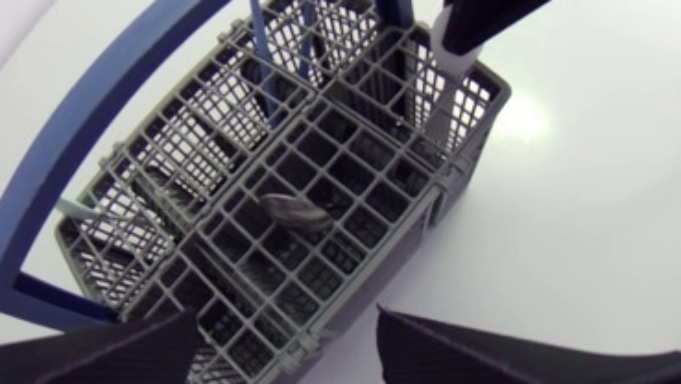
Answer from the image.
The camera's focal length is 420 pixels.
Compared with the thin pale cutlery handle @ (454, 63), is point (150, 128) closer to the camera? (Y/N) N
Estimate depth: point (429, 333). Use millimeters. 81 mm from the camera.
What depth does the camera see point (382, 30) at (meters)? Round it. Close to 0.21 m.
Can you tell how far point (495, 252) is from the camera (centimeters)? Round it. 28 cm.
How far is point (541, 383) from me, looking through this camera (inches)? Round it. Depth: 2 in.
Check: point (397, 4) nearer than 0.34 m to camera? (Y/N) Y
